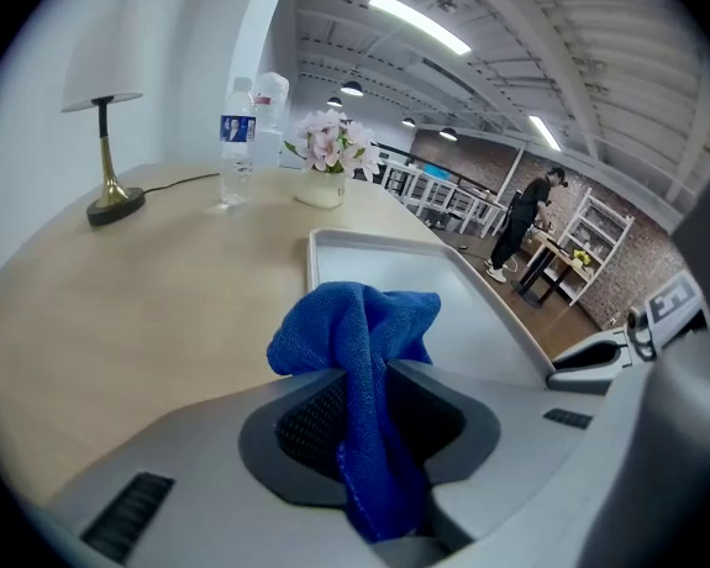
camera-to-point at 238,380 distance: 12.0 centimeters
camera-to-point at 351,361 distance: 10.2 centimeters
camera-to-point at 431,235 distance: 44.1 centimeters
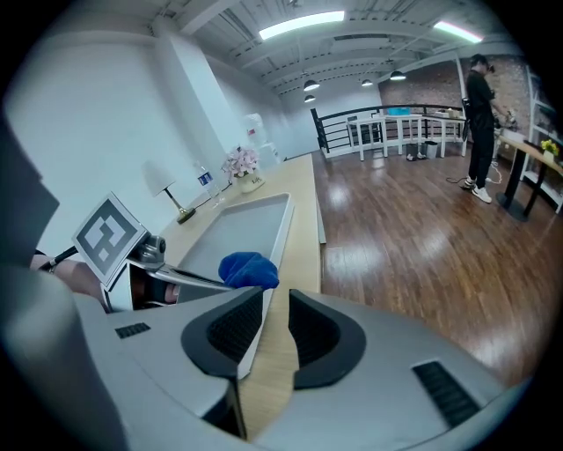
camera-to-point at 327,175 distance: 221.7 centimeters
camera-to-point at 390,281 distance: 69.8 centimeters
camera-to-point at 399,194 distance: 123.1 centimeters
